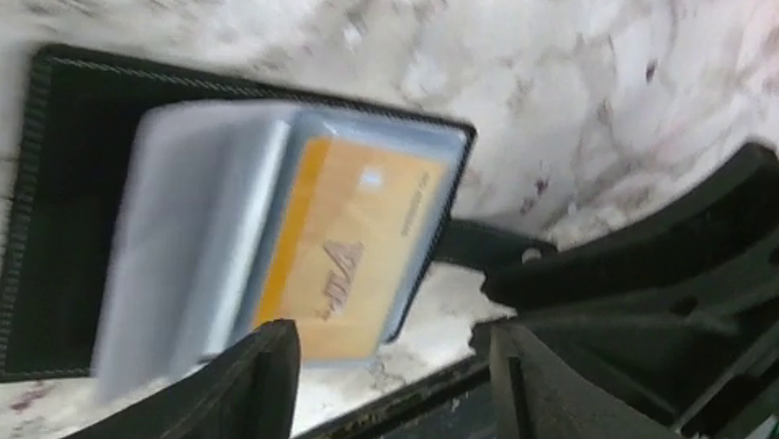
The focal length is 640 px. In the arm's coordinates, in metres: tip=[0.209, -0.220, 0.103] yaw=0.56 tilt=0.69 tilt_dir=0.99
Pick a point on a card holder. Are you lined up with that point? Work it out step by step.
Card holder: pixel (87, 99)
Spot straight below the gripper: (236, 189)
Offset right in the image ~ -0.036 m
Offset up in the image ~ 0.039 m
Image right, in the arm's axes = (cos(yaw), sin(yaw)) = (cos(0.56), sin(0.56)) = (0.847, 0.531)
Image up, in the arm's axes = (-sin(yaw), cos(yaw)) = (-0.531, 0.847)
Move = offset right * image right + offset up * image up = -0.036 * (0.847, 0.531) + 0.039 * (-0.531, 0.847) = (-0.051, 0.014) m
New position = tip + move = (0.209, -0.220) + (-0.051, 0.014) = (0.158, -0.206) m
Length of the move = sqrt((-0.051)**2 + 0.014**2) = 0.053 m
Lined up (within 0.02 m)? 0.053 >= 0.02, so no
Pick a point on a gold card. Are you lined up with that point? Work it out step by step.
Gold card: pixel (357, 213)
Spot straight below the gripper: (236, 189)
Offset right in the image ~ 0.033 m
Offset up in the image ~ -0.013 m
Image right, in the arm's axes = (cos(yaw), sin(yaw)) = (cos(0.56), sin(0.56)) = (0.847, 0.531)
Image up, in the arm's axes = (-sin(yaw), cos(yaw)) = (-0.531, 0.847)
Move = offset right * image right + offset up * image up = 0.033 * (0.847, 0.531) + (-0.013) * (-0.531, 0.847) = (0.035, 0.007) m
New position = tip + move = (0.209, -0.220) + (0.035, 0.007) = (0.244, -0.213) m
Length of the move = sqrt(0.035**2 + 0.007**2) = 0.036 m
Lined up (within 0.02 m)? 0.036 >= 0.02, so no
